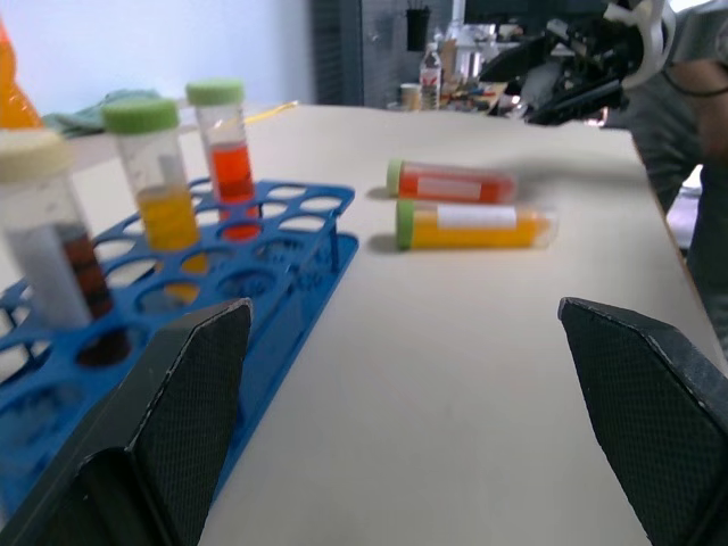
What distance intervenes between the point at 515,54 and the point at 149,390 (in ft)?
1.422

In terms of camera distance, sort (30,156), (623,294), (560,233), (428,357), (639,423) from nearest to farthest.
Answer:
(639,423) → (30,156) → (428,357) → (623,294) → (560,233)

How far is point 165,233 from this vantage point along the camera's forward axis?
234mm

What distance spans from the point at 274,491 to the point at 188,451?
11.4cm

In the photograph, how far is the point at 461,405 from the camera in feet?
0.662

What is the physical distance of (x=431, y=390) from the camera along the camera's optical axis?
0.691 ft

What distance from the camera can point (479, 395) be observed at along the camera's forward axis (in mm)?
207

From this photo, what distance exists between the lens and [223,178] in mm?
288

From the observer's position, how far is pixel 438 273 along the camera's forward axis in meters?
0.302

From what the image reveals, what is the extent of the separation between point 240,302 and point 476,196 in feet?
1.101

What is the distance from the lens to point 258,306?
19.4cm

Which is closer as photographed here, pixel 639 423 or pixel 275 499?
pixel 639 423

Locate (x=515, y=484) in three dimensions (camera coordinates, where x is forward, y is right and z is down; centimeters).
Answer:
(16.7, 5.6, 7.9)

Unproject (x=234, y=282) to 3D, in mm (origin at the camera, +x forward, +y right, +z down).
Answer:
(218, -64, 4)

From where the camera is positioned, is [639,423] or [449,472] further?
[449,472]

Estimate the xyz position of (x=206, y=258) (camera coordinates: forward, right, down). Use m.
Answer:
(0.243, -0.087, -0.008)

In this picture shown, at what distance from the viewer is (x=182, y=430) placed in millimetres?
67

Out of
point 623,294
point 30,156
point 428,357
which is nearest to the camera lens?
point 30,156

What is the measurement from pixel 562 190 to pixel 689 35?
0.157 meters

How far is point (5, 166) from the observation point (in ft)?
0.480

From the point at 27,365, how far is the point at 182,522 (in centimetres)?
15.7

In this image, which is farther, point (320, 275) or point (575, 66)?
point (575, 66)

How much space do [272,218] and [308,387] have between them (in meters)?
0.110
